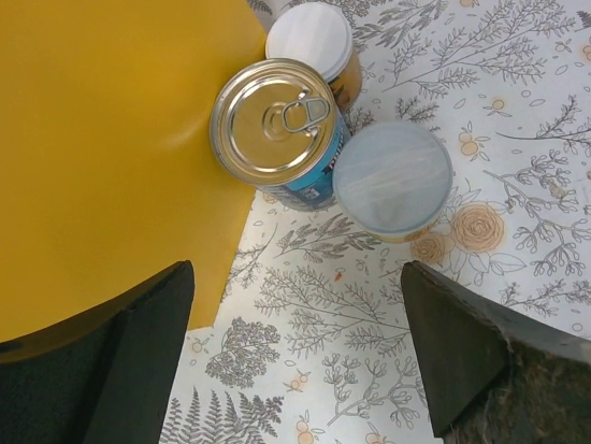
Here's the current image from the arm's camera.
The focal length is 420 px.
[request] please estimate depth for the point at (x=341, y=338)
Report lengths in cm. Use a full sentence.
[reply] By my estimate, the point at (x=341, y=338) is 34.7 cm from the camera.
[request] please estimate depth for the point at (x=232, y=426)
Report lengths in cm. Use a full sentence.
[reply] By my estimate, the point at (x=232, y=426) is 36.2 cm from the camera.
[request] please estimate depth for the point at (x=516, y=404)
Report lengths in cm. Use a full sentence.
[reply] By my estimate, the point at (x=516, y=404) is 7.3 cm from the camera.
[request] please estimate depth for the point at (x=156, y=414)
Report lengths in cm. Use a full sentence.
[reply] By my estimate, the point at (x=156, y=414) is 11.1 cm from the camera.
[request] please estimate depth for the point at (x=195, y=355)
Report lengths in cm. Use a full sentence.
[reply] By my estimate, the point at (x=195, y=355) is 38.0 cm from the camera.
